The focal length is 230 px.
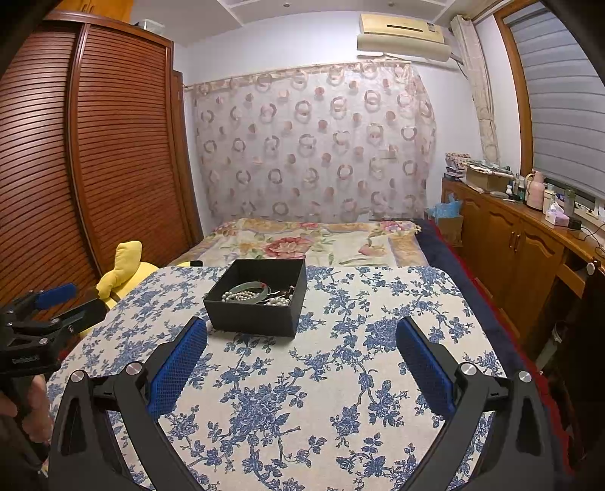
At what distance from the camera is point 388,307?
1.125 ft

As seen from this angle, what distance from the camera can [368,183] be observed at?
6.671 feet

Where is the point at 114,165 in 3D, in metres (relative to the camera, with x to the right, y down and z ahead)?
(-0.846, -0.402, 0.742)

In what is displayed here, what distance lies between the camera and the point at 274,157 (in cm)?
203.8

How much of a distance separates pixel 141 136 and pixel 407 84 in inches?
84.12

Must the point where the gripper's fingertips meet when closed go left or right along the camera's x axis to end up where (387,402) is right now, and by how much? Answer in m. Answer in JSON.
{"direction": "right", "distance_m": 0.090}

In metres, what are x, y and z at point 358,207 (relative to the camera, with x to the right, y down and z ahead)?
(0.546, -0.455, 2.146)

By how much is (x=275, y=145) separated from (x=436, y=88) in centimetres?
169.9

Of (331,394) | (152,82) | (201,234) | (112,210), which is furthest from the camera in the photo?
(201,234)

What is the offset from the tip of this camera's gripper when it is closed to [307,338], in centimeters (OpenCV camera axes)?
(0.7, 7.8, 17.5)

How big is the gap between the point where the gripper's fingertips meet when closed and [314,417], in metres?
0.15

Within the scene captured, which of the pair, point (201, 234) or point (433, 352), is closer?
point (433, 352)

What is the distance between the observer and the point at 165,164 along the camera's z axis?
3.670 feet

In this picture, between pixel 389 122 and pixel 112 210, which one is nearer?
pixel 112 210

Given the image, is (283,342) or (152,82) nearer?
(283,342)

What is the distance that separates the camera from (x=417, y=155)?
1.81 meters

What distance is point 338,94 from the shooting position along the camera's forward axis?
5.612ft

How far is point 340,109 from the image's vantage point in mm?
1772

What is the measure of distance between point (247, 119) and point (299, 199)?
94.3cm

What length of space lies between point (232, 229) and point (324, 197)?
1033 mm

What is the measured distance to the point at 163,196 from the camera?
3.727 feet

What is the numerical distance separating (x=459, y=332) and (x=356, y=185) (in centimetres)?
197.0

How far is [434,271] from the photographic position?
16.40 inches

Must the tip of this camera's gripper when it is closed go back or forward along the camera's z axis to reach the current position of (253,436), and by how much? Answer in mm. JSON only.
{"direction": "forward", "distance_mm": 49}

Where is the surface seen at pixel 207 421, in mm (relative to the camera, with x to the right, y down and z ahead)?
(-102, 181, 190)

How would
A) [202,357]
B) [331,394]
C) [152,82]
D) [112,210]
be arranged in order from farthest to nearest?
[152,82]
[112,210]
[202,357]
[331,394]

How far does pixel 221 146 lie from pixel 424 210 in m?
2.04
